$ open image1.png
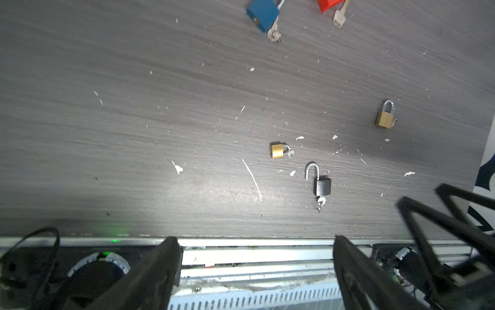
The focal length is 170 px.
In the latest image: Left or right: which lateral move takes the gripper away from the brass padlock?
Left.

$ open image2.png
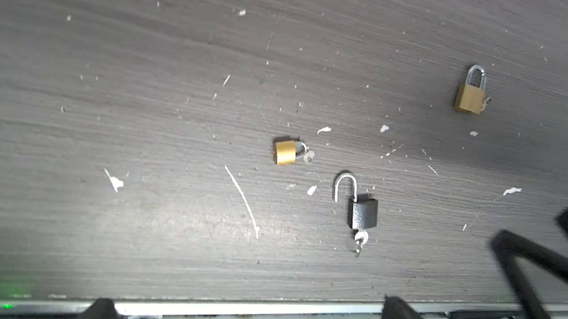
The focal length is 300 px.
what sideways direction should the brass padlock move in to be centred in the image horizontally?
Left.

